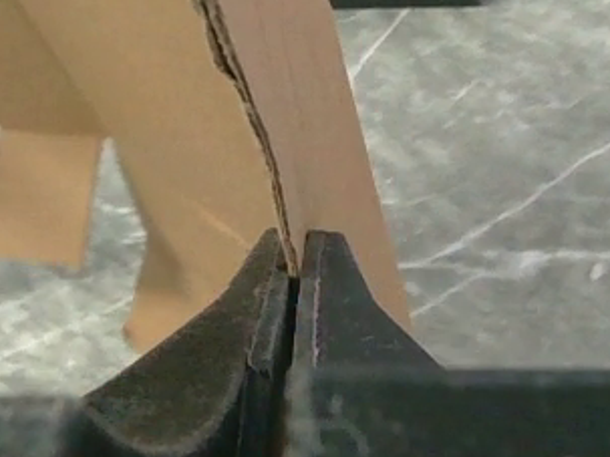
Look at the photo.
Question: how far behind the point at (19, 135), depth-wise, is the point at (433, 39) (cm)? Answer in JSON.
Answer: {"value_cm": 10.9}

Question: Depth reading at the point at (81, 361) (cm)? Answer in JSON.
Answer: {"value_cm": 45.2}

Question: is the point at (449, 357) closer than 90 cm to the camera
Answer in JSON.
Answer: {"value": true}

